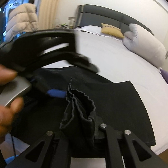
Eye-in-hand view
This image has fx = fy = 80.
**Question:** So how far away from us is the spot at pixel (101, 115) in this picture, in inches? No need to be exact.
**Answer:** 7 in

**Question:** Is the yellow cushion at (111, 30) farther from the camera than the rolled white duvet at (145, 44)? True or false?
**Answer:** true

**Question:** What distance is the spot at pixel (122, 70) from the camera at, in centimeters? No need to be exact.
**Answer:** 42 cm

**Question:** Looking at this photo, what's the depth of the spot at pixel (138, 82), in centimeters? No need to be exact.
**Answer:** 37 cm

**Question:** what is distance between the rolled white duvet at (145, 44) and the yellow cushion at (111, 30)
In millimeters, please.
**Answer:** 696 mm

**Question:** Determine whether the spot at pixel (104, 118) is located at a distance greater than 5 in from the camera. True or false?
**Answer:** true

